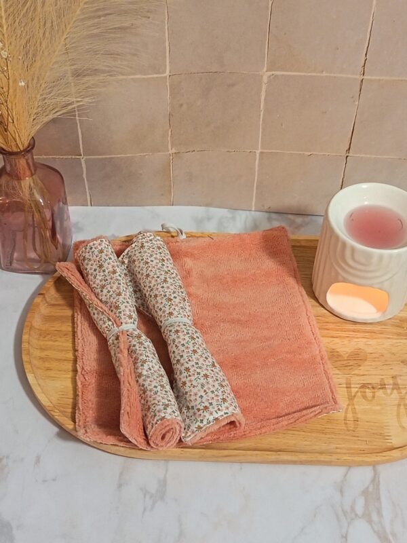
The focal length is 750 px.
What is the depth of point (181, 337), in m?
0.743
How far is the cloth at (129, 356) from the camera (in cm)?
75.1
